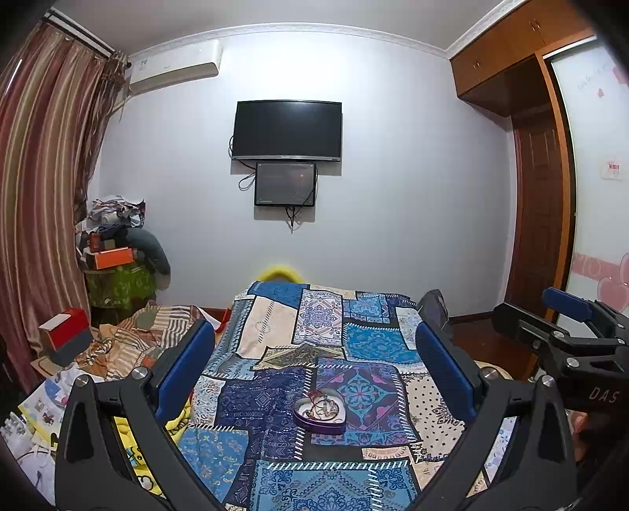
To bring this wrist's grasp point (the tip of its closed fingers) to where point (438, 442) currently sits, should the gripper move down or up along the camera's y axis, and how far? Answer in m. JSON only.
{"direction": "down", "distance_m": 0.312}

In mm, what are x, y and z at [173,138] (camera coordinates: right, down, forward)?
(-1076, -873, 1456)

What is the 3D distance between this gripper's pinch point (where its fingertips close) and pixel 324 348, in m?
0.589

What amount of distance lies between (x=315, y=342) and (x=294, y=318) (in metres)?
0.148

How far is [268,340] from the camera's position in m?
0.726

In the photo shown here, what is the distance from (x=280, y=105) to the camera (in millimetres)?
1413

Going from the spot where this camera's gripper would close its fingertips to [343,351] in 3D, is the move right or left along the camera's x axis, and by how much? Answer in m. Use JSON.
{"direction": "right", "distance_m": 0.079}

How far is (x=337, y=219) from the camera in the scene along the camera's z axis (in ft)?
5.422

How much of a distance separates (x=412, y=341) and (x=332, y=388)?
0.458 meters

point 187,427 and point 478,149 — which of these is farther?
point 478,149

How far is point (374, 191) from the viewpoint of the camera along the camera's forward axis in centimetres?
163.3

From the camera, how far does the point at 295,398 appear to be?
1.399 ft

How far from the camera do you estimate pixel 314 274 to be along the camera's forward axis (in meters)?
1.718

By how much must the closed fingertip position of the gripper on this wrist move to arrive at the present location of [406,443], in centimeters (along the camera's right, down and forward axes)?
(16.2, 30.4, 17.8)

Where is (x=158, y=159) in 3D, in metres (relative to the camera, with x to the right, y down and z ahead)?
(-1.212, -0.724, 1.471)

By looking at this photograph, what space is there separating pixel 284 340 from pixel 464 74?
7.621 ft

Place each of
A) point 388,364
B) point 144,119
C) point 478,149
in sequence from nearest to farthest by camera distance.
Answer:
point 388,364 → point 144,119 → point 478,149

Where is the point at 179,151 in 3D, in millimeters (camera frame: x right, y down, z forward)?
(-1011, -758, 1480)

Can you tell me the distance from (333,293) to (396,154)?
1181 millimetres

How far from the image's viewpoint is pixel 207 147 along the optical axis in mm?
1495

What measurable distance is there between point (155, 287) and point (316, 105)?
1821 millimetres

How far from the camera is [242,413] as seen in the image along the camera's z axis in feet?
1.266

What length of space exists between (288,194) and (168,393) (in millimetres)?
1523

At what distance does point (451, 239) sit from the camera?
173.9cm

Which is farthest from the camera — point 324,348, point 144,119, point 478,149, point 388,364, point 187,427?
point 478,149

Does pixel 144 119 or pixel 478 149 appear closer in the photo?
pixel 144 119

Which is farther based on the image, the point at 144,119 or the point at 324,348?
the point at 144,119
